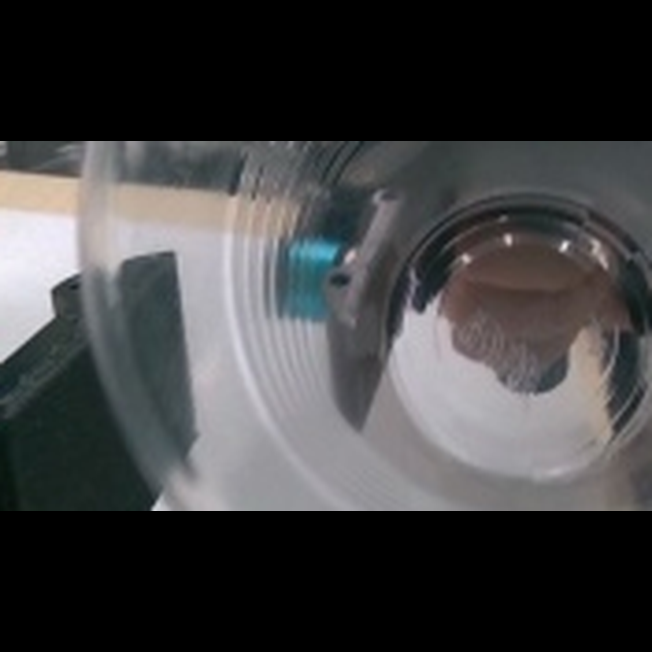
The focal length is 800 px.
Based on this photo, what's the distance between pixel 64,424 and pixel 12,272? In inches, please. About 16.3 inches.
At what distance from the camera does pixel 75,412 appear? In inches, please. About 3.3 inches.
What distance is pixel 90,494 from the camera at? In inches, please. About 3.3 inches.
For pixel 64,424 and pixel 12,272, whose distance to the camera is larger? Pixel 12,272.
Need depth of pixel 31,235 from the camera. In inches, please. About 20.1 inches.
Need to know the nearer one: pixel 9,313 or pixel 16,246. Pixel 9,313.
